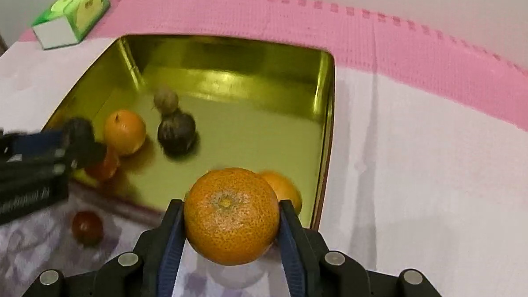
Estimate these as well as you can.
The width across the orange at (230, 211) works out to 0.038 metres.
A straight line from the dark fruit at (88, 227) to the orange at (230, 211) would be 0.138 metres long.
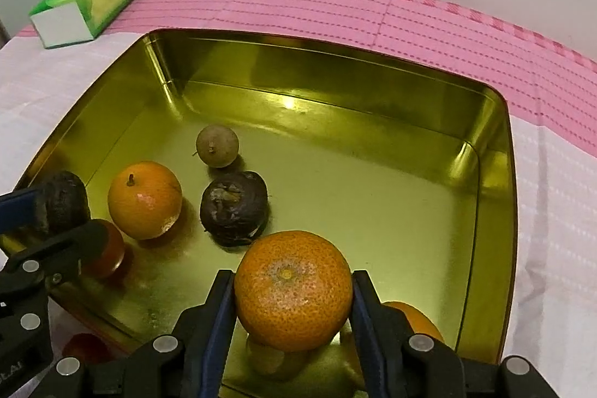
A straight line from the dark wrinkled fruit at (61, 200) to the orange at (292, 286) would be 0.108 metres long.
